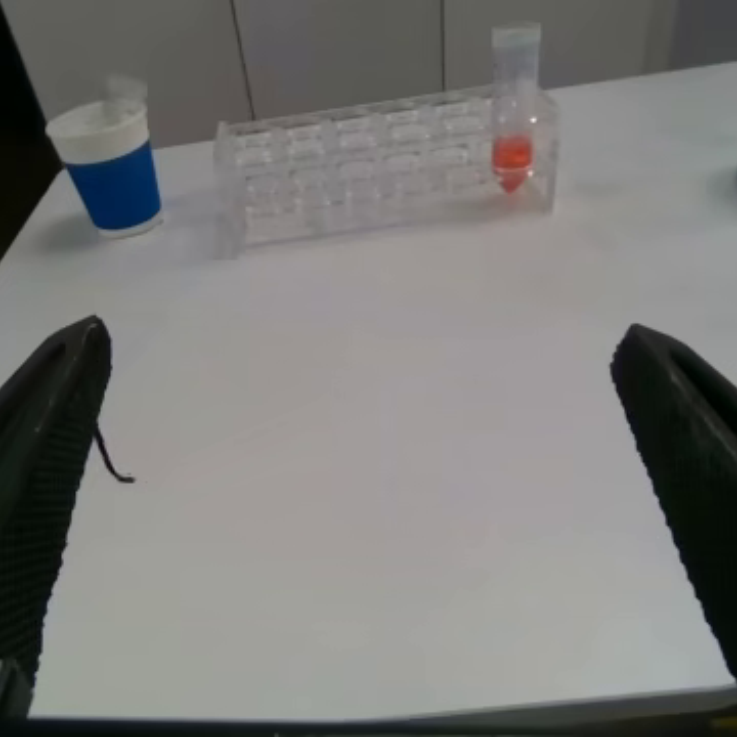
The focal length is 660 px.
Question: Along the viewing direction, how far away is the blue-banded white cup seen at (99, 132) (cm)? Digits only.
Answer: 48.5

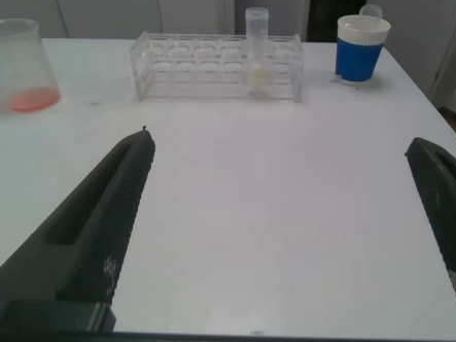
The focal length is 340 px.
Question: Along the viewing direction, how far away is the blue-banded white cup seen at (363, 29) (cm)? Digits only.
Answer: 49.5

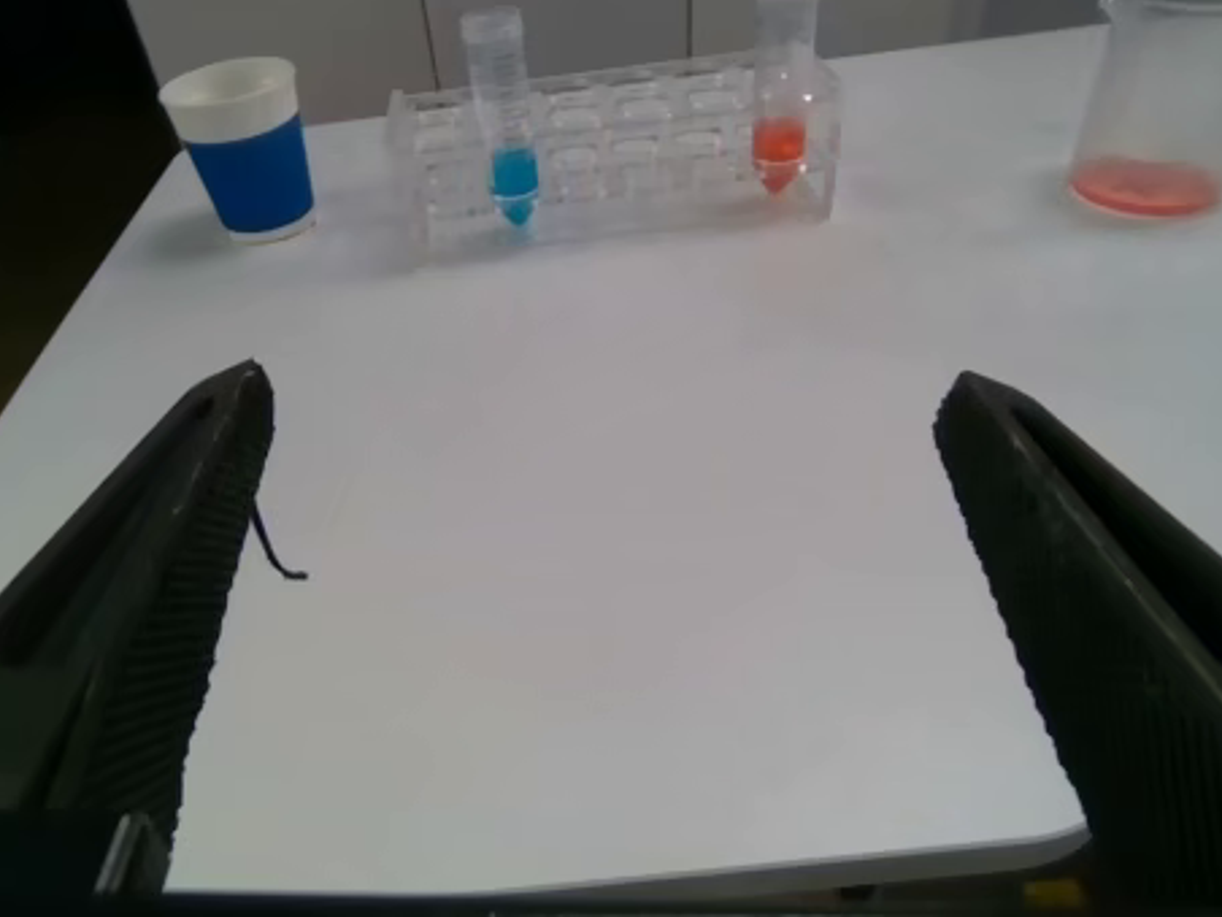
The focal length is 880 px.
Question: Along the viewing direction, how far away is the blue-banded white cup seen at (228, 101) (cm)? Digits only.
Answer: 47.3

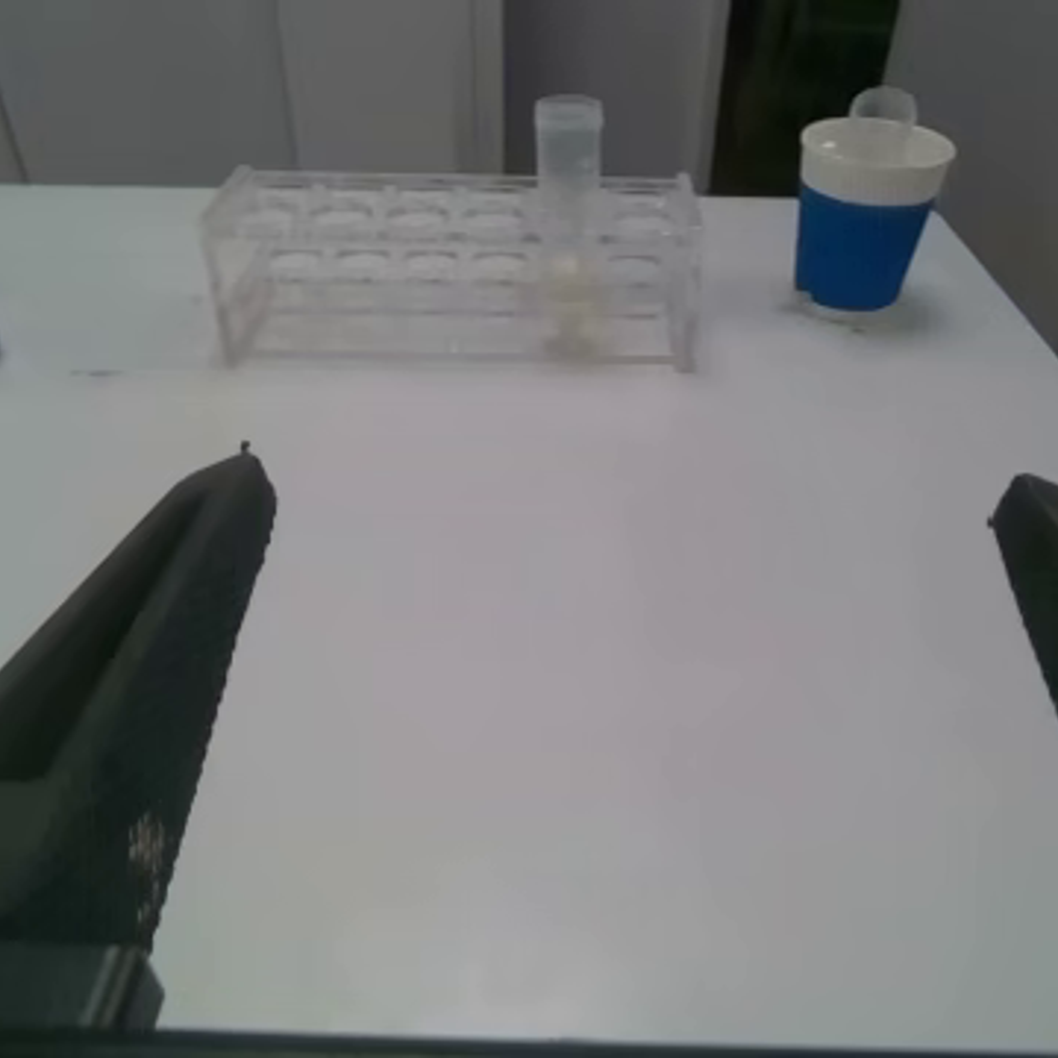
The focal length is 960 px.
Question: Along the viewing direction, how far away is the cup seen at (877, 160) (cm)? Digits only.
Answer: 48.5

